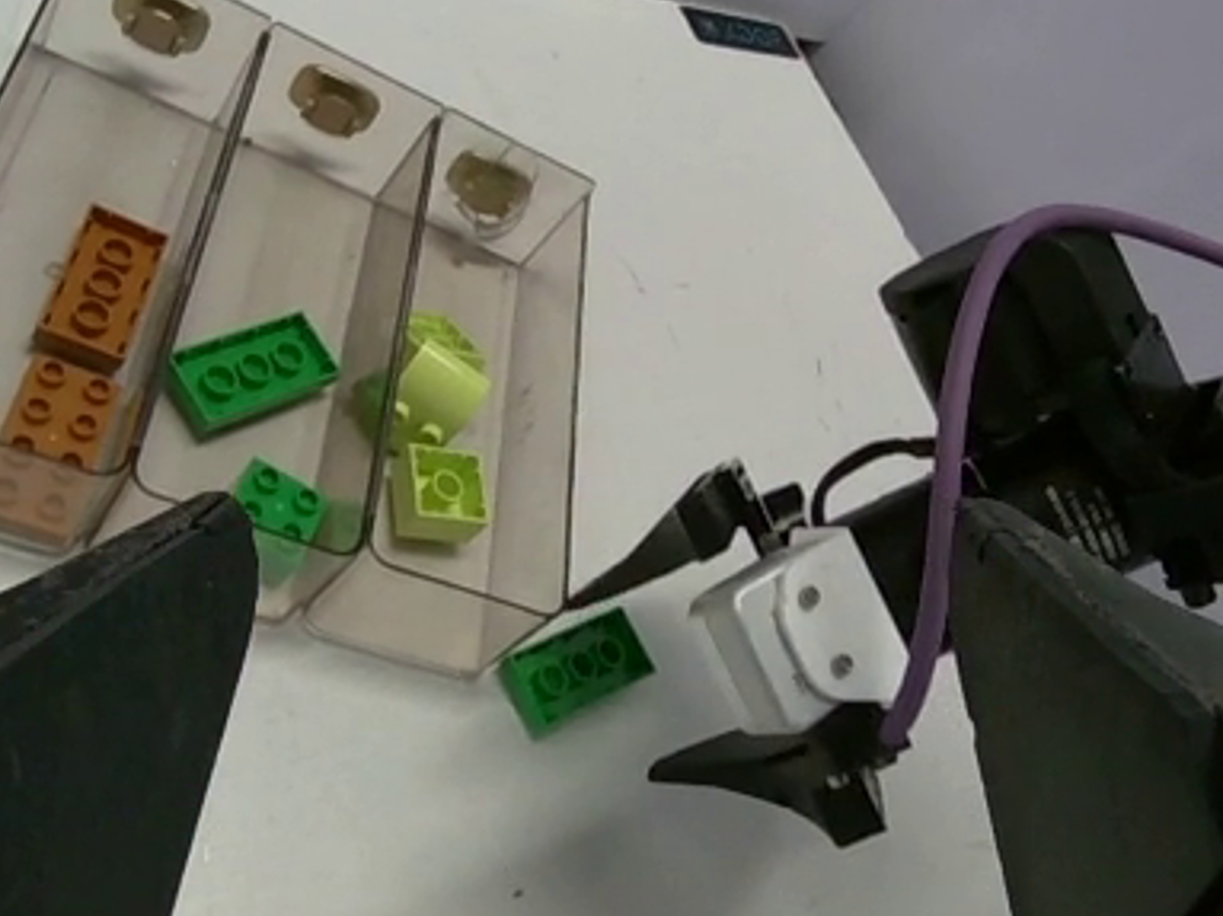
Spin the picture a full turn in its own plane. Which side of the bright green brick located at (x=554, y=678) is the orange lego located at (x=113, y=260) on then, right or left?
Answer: Left.
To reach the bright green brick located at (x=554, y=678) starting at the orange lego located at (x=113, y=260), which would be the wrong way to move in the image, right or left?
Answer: Left.
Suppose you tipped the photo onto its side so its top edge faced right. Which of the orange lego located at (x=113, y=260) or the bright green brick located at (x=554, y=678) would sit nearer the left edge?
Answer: The bright green brick.
